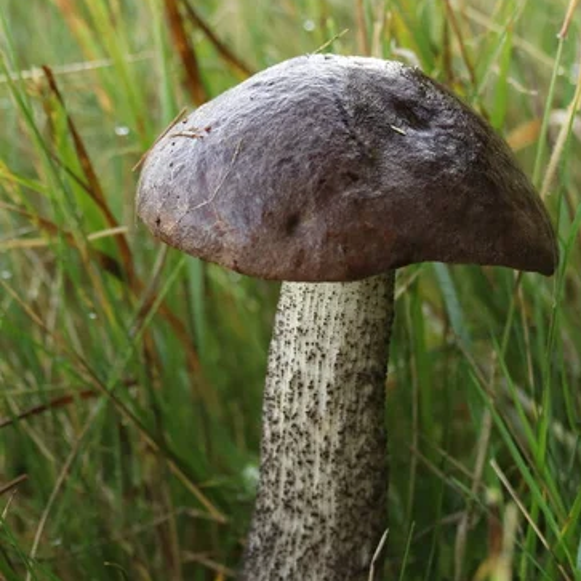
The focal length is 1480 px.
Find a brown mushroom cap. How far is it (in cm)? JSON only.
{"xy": [343, 178], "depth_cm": 26.8}
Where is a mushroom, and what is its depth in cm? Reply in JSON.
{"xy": [335, 261], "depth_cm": 26.5}
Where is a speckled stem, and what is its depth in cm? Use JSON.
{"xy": [314, 514], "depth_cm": 32.7}
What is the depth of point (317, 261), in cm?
26.5
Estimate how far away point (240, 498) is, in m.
0.39
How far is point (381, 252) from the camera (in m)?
0.27
